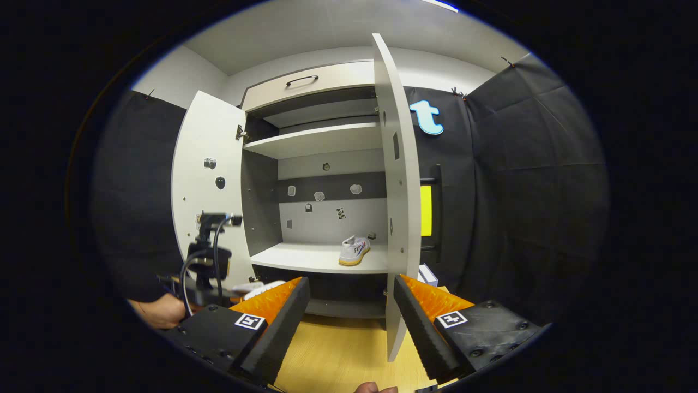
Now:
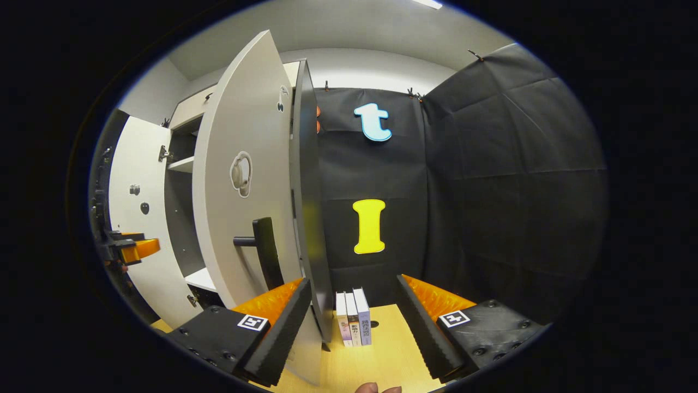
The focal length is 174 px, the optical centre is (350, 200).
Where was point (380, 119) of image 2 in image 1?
[433, 115]
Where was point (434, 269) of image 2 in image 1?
[480, 251]
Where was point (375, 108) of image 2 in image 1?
[427, 105]
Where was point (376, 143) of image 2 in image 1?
[431, 136]
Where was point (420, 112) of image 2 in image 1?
[464, 110]
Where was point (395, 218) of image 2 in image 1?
[448, 204]
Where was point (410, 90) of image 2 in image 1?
[454, 89]
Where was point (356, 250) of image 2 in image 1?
hidden
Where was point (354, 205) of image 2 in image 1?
hidden
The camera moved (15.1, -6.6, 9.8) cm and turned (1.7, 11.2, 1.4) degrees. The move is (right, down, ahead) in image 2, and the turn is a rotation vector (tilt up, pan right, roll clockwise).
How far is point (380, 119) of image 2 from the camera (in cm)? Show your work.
In image 1: (433, 115)
Lens distortion: too large to triangulate
Depth by eye ≈ 91.9 cm
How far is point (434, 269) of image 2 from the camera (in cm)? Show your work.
In image 1: (480, 251)
Lens distortion: too large to triangulate
Depth by eye ≈ 87.1 cm
